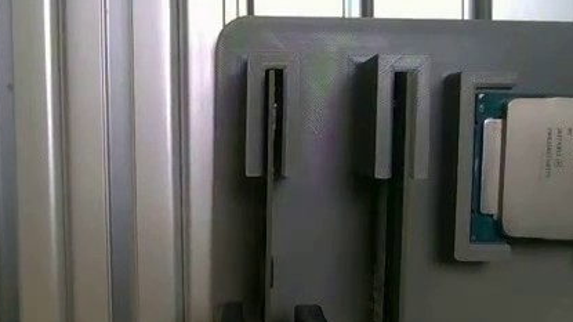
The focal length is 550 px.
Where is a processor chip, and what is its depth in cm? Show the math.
Position in the image: (566, 145)
Edge pixels: (561, 240), (568, 99)
Size in the image = √((568 − 561)² + (240 − 99)²) = 141 px
Actual size ≈ 4.2 cm
Depth = focal length × actual size / size in the image = 550 × 4.2 / 141 = 16.4 cm
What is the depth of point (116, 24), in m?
0.182
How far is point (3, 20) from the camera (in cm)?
18.2
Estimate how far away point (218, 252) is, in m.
0.181
